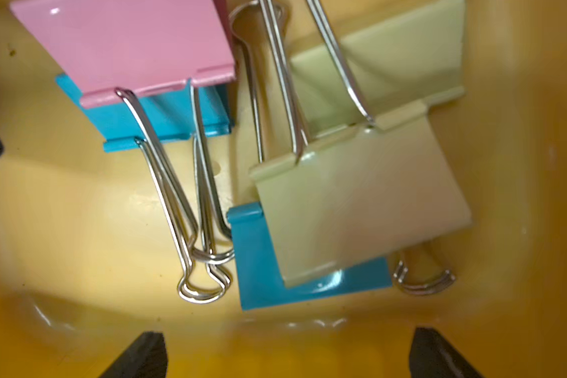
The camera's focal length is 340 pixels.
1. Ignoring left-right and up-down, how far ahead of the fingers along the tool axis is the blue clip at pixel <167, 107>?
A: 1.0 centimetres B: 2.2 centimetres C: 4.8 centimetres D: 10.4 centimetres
C: 4.8 centimetres
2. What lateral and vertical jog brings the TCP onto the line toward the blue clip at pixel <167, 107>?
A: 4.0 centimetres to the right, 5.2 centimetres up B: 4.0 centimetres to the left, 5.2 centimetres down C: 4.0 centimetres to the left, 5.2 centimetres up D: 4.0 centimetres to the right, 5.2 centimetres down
C: 4.0 centimetres to the left, 5.2 centimetres up
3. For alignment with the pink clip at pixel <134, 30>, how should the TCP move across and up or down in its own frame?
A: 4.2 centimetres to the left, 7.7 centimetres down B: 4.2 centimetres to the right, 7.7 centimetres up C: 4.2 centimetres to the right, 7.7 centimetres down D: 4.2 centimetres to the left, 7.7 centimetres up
D: 4.2 centimetres to the left, 7.7 centimetres up
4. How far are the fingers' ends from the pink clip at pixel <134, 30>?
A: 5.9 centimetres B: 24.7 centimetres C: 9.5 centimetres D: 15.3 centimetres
C: 9.5 centimetres
